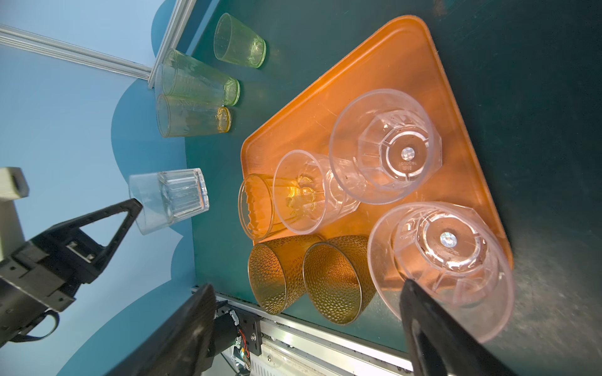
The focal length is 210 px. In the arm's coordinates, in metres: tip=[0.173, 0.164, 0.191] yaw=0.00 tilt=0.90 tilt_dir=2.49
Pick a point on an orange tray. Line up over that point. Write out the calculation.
Orange tray: pixel (396, 60)
Where the gripper would land: (416, 229)
Gap right in the image ≈ -0.024 m
Gap up in the image ≈ 0.174 m
Image right, in the arm's axes = (cos(yaw), sin(yaw)) = (cos(0.00), sin(0.00)) = (1.000, 0.000)
Image up, in the arm's axes = (-sin(yaw), cos(yaw)) = (0.000, 1.000)
Move = gap right * image right + gap up * image up = -0.024 * (1.000, 0.000) + 0.174 * (0.000, 1.000) = (-0.024, 0.174) m
Target = tip + move = (0.173, 0.164) + (-0.024, 0.174) = (0.149, 0.338) m
Length of the move = sqrt((-0.024)^2 + 0.174^2) = 0.176 m
Lined up before moving (within 0.02 m)? 0.176 >= 0.02, so no
